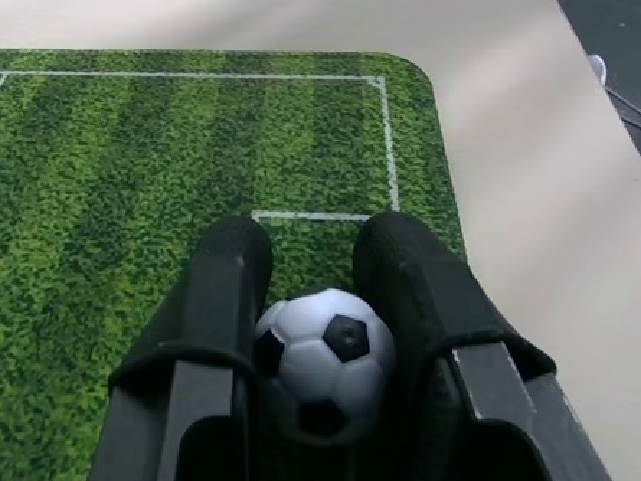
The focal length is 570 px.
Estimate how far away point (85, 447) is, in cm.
8.6
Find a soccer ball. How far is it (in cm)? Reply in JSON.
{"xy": [321, 347], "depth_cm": 7.5}
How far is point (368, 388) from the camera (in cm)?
7.4
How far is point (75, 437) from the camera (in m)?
0.087
